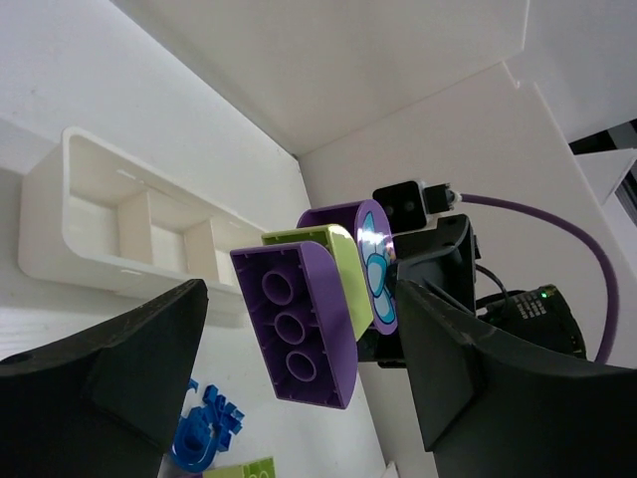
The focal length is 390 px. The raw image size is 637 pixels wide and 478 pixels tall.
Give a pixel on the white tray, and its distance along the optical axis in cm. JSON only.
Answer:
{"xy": [45, 213], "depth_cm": 24.5}

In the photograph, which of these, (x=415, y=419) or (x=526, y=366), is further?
(x=415, y=419)

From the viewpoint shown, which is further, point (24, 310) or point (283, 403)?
point (283, 403)

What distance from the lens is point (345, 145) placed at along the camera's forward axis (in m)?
0.946

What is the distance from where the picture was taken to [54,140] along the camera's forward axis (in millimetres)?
320

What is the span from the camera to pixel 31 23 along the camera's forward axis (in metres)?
0.344

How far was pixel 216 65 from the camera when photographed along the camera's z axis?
64.5cm

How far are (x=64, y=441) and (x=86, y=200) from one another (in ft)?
1.002

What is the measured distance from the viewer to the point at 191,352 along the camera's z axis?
0.131 metres

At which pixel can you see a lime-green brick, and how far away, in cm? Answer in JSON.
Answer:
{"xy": [341, 266], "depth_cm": 15.7}

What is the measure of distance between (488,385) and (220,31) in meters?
0.650

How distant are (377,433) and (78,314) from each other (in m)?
0.691

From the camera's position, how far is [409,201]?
316 mm

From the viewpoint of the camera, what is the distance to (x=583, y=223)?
73.4 centimetres

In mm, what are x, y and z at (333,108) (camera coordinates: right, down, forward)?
(29, -295, 840)

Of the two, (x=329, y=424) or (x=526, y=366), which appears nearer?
(x=526, y=366)

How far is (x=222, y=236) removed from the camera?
1.514ft

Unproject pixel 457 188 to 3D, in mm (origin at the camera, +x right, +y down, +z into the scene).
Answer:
(293, -119, 831)

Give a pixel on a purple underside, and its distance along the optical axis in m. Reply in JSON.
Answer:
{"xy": [300, 344], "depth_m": 0.157}

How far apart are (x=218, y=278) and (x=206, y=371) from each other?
0.095m
